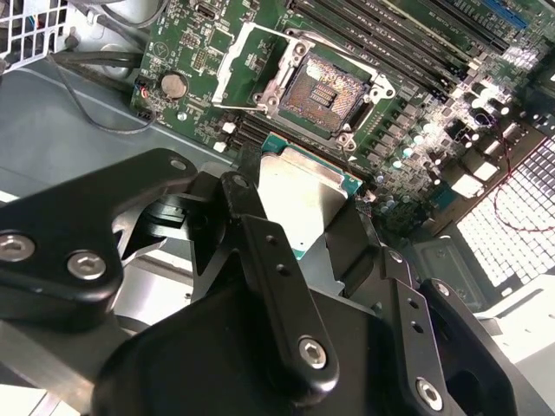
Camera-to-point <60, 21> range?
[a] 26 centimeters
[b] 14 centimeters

a

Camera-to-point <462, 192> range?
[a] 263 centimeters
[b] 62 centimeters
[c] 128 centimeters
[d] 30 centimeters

d

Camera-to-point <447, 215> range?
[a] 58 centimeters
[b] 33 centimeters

b

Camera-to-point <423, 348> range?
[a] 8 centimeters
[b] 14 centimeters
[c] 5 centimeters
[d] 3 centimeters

a

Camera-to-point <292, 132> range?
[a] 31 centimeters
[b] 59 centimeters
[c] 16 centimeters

a

